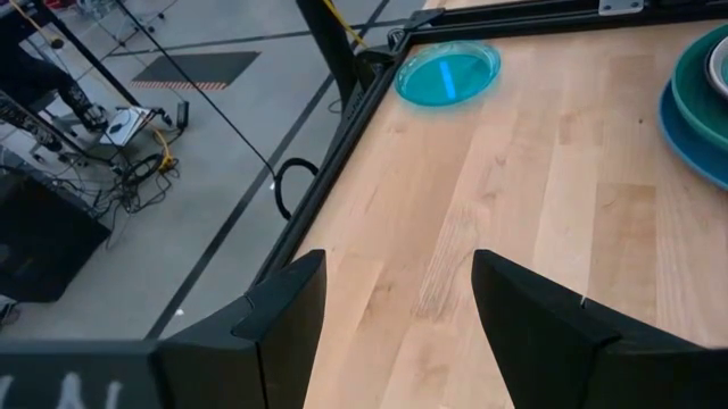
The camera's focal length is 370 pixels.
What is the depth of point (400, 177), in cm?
46.2
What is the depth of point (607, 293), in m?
0.306
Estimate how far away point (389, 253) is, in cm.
39.9
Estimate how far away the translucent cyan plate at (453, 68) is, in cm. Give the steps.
Actual size ≈ 15.5 cm
Edges: (395, 82), (500, 65)
Apparent size = √((500 - 395)² + (82 - 65)²) = 106 px
Distance = focal length · actual size / apparent size = 370 · 15.5 / 106 = 54.1 cm
